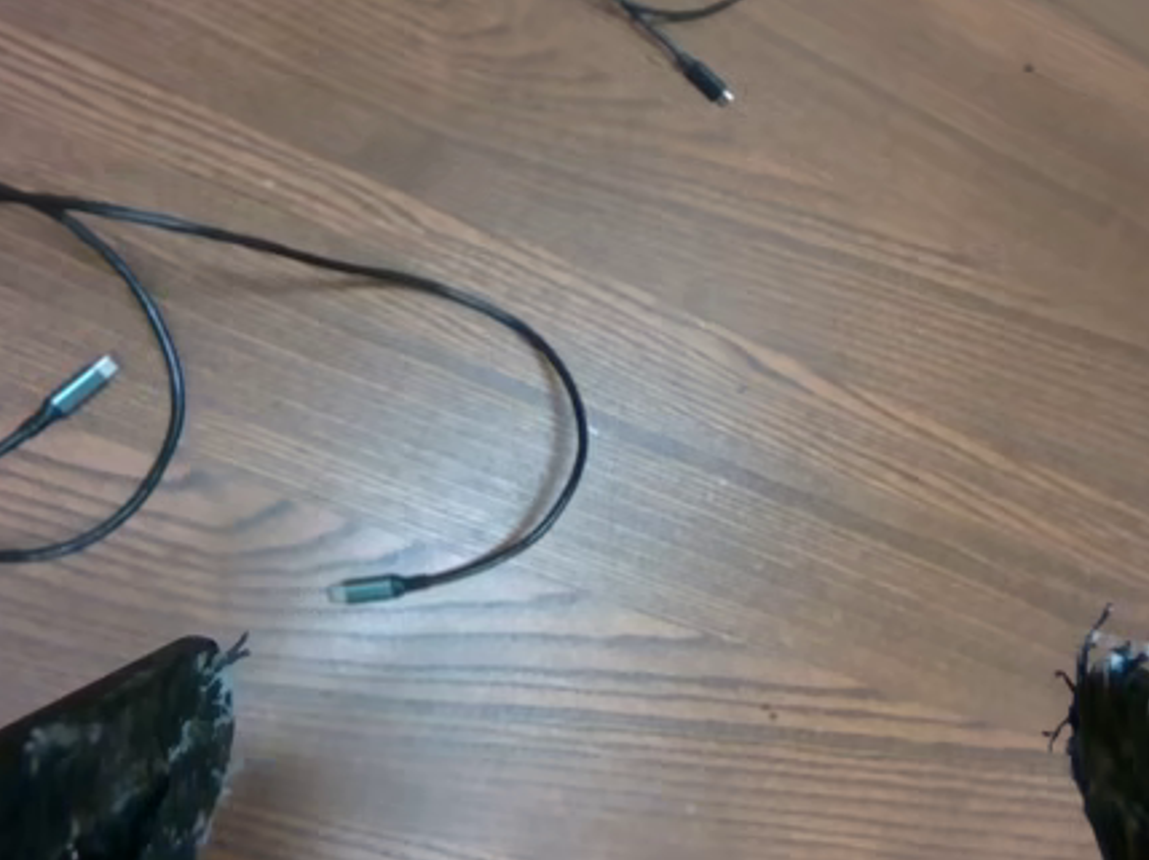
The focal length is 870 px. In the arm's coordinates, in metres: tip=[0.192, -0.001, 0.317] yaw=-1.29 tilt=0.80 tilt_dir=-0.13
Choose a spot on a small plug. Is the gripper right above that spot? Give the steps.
Small plug: at (87, 384)
Where the gripper would land: (374, 634)
Error right in the picture: about -0.127 m
Error up in the picture: about 0.099 m
Picture right, in the arm's axes = (cos(yaw), sin(yaw)) = (cos(-1.29), sin(-1.29)) = (0.277, -0.961)
Picture up, in the arm's axes = (-sin(yaw), cos(yaw)) = (0.961, 0.277)
Move = error right * picture right + error up * picture up = -0.127 * (0.277, -0.961) + 0.099 * (0.961, 0.277) = (0.060, 0.149) m
Goal = tip + move = (0.192, -0.001) + (0.060, 0.149) = (0.252, 0.148) m
Length of the move = sqrt(0.060^2 + 0.149^2) = 0.161 m
Lined up (within 0.02 m)? 0.161 >= 0.02, so no
